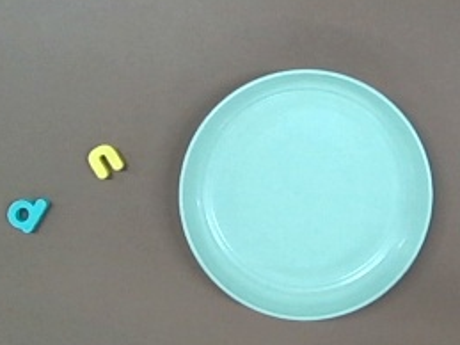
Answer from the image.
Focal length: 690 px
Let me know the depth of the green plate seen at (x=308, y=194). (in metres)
0.560 metres

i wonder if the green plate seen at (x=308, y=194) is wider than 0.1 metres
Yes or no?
Yes

